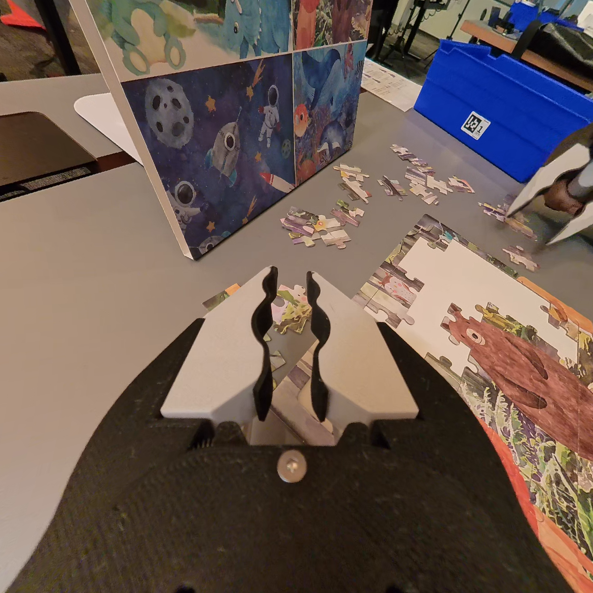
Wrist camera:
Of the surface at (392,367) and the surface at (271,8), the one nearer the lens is the surface at (392,367).
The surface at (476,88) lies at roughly four hundred thirty-two millimetres from the camera.
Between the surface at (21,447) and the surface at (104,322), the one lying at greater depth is the surface at (104,322).
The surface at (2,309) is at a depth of one hundred fifty-two millimetres.
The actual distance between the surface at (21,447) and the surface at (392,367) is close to one hundred seventy-eight millimetres.
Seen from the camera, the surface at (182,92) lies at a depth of one hundred forty-three millimetres.
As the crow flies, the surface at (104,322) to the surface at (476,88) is six hundred thirty-eight millimetres.
